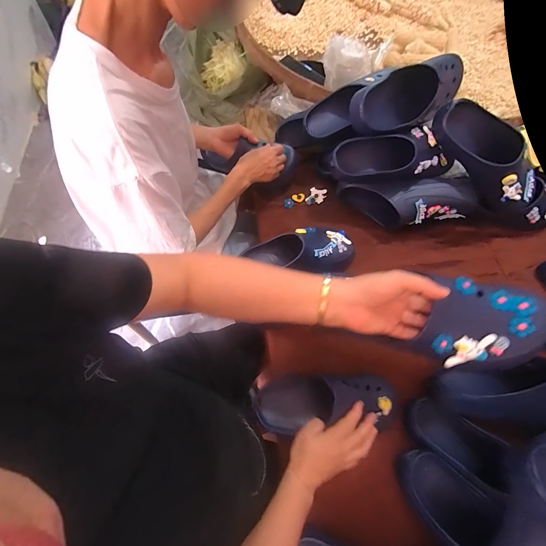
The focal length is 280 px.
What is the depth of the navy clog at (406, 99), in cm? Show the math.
Edge pixels: (350, 119), (463, 72)
Real size: about 24.9 cm
Apparent size = sqrt((463 - 350)^2 + (119 - 72)^2) = 122 px
Depth = focal length * real size / apparent size = 280 * 24.9 / 122 = 57.1 cm
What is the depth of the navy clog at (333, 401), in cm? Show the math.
Edge pixels: (253, 407), (396, 402)
Real size: about 25.2 cm
Apparent size = sqrt((396 - 253)^2 + (407 - 402)^2) = 143 px
Depth = focal length * real size / apparent size = 280 * 25.2 / 143 = 49.3 cm
